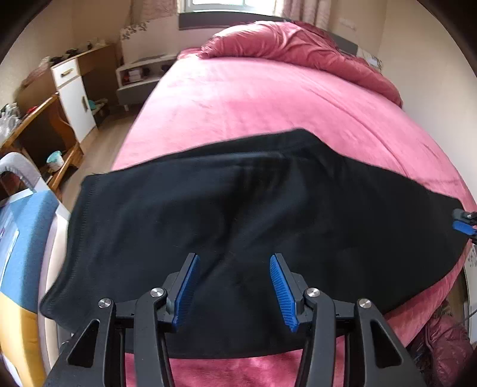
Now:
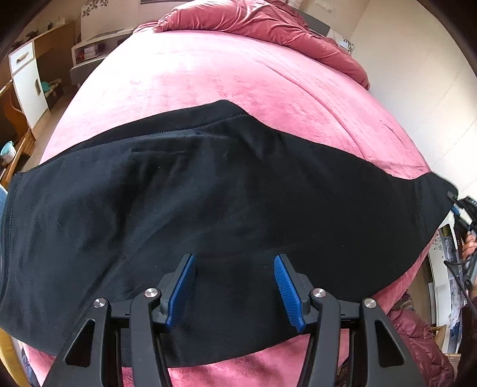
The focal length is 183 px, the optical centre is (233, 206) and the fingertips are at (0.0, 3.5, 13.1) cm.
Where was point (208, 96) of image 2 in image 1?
[278, 123]
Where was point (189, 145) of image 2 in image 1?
[282, 164]
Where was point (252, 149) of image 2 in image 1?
[326, 170]
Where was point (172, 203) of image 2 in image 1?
[273, 211]
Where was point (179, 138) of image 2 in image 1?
[273, 158]
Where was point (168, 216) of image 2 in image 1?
[271, 221]
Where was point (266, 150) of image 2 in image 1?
[336, 171]
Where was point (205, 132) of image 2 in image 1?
[289, 155]
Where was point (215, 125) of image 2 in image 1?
[297, 149]
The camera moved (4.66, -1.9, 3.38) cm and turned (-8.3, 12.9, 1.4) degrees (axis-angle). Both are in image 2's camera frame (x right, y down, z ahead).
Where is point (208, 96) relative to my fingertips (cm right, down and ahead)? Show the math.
Same point in image 1: (278, 123)
Lens distortion: too large to triangulate
Depth by eye ≈ 23.6 cm
Right of the camera ≈ -3.7 cm
Down from the camera ≈ -16.6 cm
From the fingertips = (right, down, depth) − fingertips = (-3.7, -16.6, 23.6) − (0.0, 3.5, 13.1) = (-3.7, -20.1, 10.5) cm
Between the fingers? no
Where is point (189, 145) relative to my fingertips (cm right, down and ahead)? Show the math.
Same point in image 1: (282, 164)
Lens distortion: small
With the camera's turn undone = (282, 164) rotated by (8.3, -12.9, -1.4) degrees = (239, 136)
Disparity in x = 239 − 189 = 50 px
Pixels from centre = 239 − 233 = 6 px
Depth = (focal length × move right − pixels from centre × move ahead) / disparity = (183 × 4.66 − 6 × 3.38) / 50 = (852.78 − 20.28) / 50 = 832.5 / 50 = 16.6 cm
Right of the camera ≈ -4.3 cm
Down from the camera ≈ -6.0 cm
From the fingertips = (right, down, depth) − fingertips = (-4.3, -6.0, 16.6) − (0.0, 3.5, 13.1) = (-4.3, -9.5, 3.5) cm
Between the fingers? no
